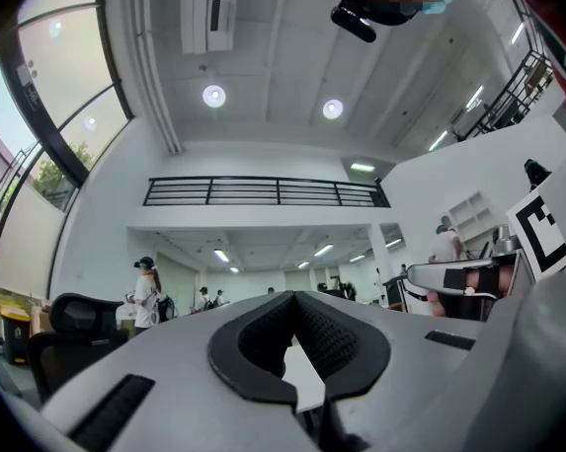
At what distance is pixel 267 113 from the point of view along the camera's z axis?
3862 mm

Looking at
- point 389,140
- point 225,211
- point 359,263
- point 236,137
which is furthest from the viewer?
point 359,263

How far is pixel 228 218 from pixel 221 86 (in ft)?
11.74

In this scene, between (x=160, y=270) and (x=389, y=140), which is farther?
(x=389, y=140)

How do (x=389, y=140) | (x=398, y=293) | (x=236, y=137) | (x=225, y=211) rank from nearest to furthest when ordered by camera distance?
1. (x=398, y=293)
2. (x=225, y=211)
3. (x=236, y=137)
4. (x=389, y=140)

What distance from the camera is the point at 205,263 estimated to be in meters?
5.93

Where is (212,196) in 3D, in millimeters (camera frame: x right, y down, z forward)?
(-1443, -587, 2874)

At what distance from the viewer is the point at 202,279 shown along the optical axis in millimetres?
5838

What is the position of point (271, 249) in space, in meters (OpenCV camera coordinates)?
(-0.372, 0.730, 4.629)

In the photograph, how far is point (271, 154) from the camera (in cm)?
377.2

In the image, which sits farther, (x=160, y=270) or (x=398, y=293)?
(x=160, y=270)

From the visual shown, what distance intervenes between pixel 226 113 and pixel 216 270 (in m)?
6.20

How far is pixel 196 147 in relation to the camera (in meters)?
3.44

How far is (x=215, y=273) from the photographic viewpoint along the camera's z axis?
636.4 centimetres

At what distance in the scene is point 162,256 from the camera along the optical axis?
352.8 cm

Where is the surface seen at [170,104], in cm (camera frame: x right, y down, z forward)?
(-299.5, -312.3, 265.5)

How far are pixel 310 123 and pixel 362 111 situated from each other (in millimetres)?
1869

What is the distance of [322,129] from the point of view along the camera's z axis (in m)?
4.32

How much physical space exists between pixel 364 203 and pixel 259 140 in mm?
3387

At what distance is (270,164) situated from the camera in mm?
3614

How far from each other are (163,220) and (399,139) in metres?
8.20

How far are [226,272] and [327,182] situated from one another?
572.8 cm

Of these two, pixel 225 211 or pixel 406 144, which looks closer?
pixel 225 211
